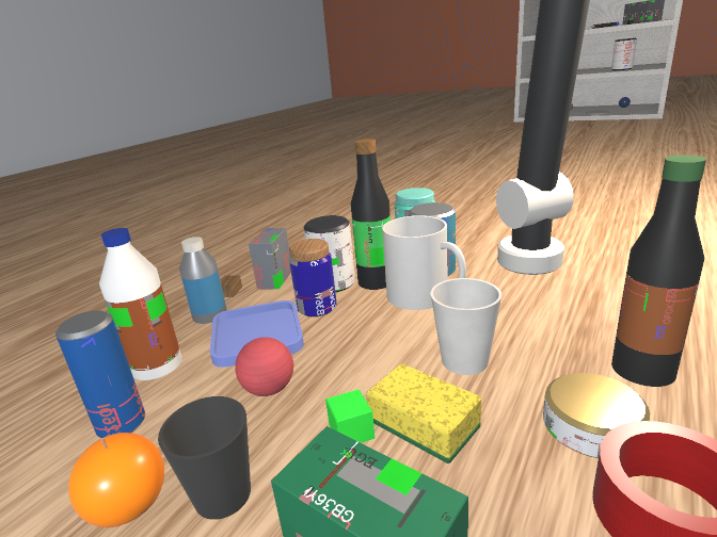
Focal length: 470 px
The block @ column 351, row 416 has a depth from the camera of 44.6 cm.
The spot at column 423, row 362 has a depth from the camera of 57.4 cm.
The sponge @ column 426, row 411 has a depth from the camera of 44.3 cm.
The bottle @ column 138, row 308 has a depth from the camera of 54.4 cm.
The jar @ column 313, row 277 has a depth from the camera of 66.2 cm.
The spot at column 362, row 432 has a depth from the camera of 45.7 cm.
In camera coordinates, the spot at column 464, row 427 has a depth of 44.1 cm.
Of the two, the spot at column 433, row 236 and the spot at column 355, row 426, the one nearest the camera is the spot at column 355, row 426.
